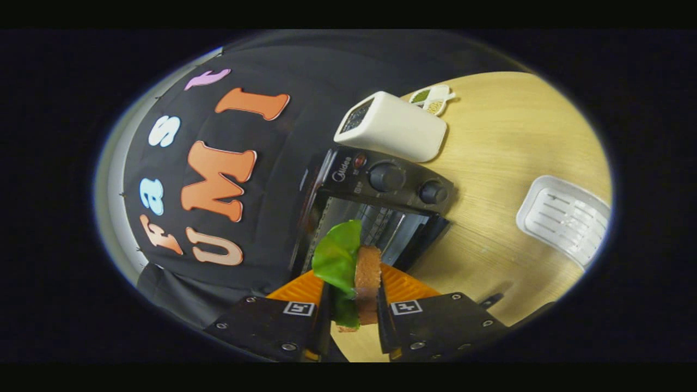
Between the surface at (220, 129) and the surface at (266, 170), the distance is 29 cm.
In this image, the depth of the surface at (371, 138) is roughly 28 cm.
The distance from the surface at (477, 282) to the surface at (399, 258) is 13 cm.
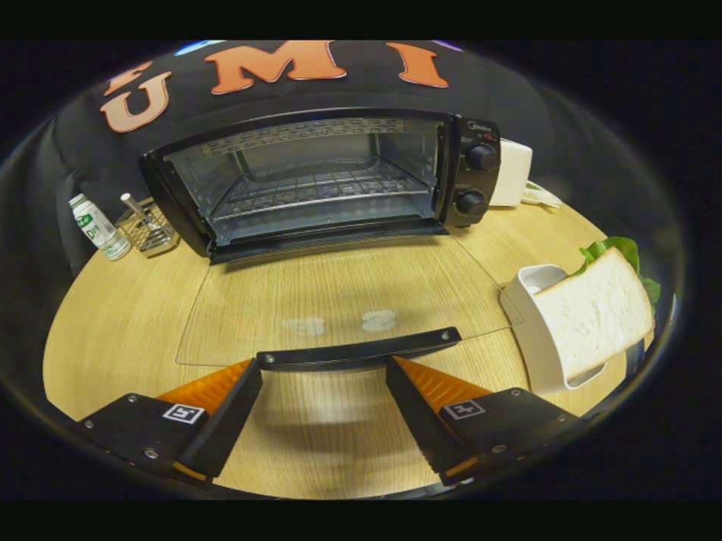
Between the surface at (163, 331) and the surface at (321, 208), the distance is 27 cm.
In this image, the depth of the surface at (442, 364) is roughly 20 cm.
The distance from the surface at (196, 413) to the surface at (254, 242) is 24 cm.
